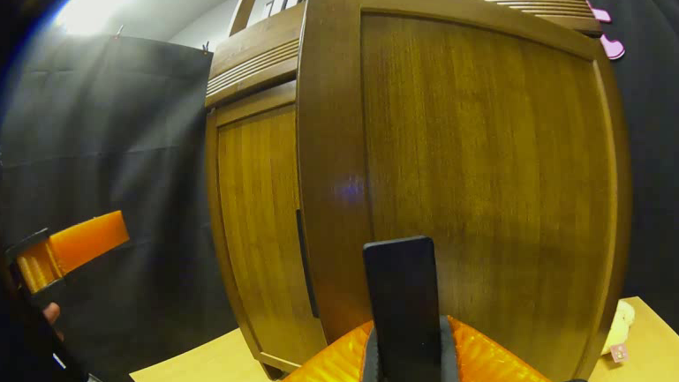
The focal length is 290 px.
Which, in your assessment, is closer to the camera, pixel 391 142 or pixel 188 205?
pixel 391 142

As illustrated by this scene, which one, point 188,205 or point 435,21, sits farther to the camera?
point 188,205

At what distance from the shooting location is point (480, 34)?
0.138m

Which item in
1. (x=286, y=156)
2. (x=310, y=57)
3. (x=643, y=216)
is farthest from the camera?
(x=643, y=216)

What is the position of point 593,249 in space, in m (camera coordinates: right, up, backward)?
(0.177, -0.047, -0.135)

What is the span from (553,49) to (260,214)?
0.321 meters

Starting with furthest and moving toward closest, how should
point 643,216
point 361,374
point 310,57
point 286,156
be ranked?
point 643,216 → point 286,156 → point 310,57 → point 361,374

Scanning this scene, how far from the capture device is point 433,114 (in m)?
0.142

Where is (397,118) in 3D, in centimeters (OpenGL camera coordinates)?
(2.9, 4.4, -14.3)

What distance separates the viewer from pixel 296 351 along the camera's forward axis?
1.040ft

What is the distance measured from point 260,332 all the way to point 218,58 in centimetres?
42.3

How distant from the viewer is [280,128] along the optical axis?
0.886ft

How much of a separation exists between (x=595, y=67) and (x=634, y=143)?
2.246 feet

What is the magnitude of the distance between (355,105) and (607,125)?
18.1 centimetres

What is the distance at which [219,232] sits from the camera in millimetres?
350

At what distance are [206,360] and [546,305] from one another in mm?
611

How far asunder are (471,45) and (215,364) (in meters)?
0.669

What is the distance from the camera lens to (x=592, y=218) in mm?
135

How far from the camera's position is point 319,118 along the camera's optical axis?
0.442 feet

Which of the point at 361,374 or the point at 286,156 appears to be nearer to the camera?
the point at 361,374

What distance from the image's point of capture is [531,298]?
14.3 centimetres

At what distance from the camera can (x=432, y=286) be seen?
0.111 meters

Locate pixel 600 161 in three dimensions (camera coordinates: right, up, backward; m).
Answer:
(0.179, 0.026, -0.133)
